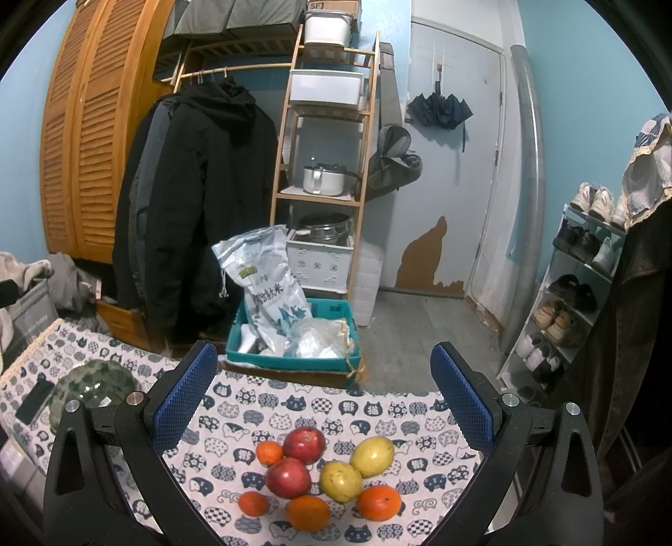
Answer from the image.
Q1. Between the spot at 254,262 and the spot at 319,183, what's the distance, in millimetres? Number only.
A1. 350

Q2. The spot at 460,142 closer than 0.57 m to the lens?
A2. no

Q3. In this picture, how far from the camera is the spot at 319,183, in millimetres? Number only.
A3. 823

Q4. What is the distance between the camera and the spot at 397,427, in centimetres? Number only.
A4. 43.3

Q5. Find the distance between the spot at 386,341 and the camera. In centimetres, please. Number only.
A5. 128.5

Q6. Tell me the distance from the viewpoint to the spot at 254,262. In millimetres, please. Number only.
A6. 677

